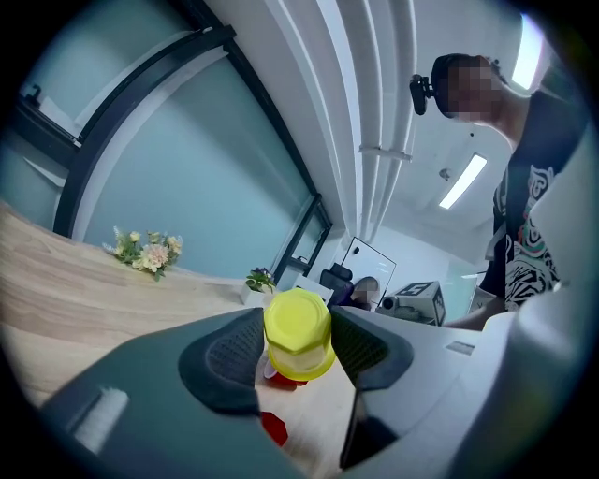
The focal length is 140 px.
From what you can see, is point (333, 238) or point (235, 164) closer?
point (235, 164)

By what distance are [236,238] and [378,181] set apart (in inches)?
63.01

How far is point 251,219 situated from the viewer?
3.542 ft

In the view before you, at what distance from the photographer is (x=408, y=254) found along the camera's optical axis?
8.628ft

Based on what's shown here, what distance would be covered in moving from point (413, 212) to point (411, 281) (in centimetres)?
166.3

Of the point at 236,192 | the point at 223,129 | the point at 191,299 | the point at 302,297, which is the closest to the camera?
the point at 302,297

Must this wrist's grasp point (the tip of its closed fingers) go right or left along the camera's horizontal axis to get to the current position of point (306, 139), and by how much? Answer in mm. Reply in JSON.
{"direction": "right", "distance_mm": 48}

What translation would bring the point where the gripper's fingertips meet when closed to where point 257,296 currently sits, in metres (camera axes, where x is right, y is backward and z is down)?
(-0.155, -0.359, 0.156)

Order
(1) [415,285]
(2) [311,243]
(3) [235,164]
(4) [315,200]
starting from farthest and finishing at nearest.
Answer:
(2) [311,243]
(4) [315,200]
(3) [235,164]
(1) [415,285]

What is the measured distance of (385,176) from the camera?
131.5cm

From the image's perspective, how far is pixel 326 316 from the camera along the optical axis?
0.294 feet

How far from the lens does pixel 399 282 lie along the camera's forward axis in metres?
2.51

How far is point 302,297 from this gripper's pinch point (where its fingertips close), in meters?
0.01

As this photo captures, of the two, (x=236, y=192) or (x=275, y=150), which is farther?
(x=275, y=150)

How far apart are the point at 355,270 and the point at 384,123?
2055mm

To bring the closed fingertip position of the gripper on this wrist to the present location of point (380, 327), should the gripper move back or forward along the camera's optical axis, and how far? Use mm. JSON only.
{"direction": "back", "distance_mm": 56}

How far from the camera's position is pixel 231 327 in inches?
2.44

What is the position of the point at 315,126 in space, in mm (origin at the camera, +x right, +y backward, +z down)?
(112, -799, -745)

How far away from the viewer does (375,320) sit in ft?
0.21

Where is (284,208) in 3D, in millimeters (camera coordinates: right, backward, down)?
(-150, -1372, -291)

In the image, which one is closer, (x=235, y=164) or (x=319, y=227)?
(x=235, y=164)

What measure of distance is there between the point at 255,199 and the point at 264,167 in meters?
0.25

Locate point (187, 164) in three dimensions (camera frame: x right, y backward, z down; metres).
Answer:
(-0.574, -0.564, -0.379)

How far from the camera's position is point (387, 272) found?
2.34 metres

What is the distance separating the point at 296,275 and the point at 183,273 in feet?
6.20

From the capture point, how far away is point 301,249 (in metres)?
2.06

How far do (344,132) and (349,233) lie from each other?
6.776 ft
